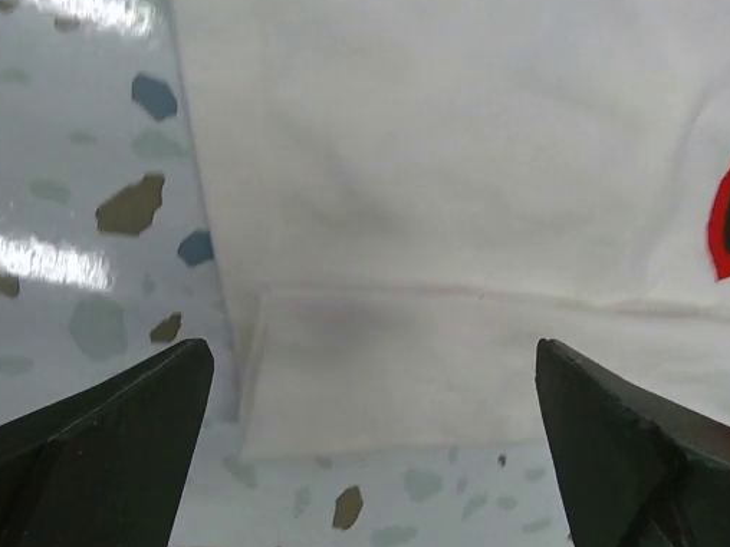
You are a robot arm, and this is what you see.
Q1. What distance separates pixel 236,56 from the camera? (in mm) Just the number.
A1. 186

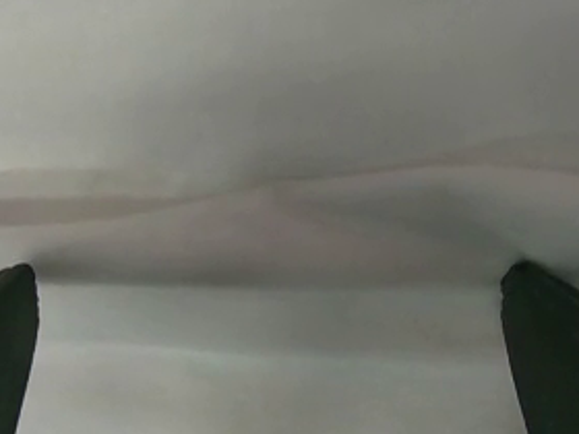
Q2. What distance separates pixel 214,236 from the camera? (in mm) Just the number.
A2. 158

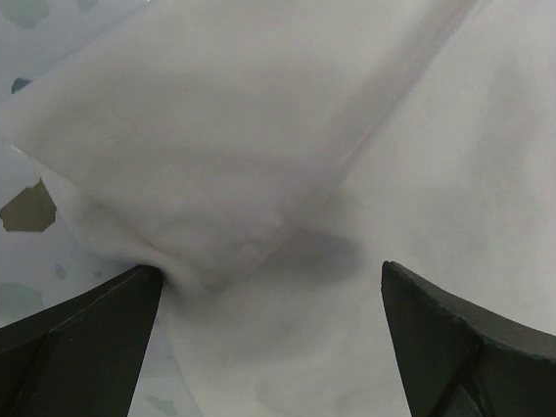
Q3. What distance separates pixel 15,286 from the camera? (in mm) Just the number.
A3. 144

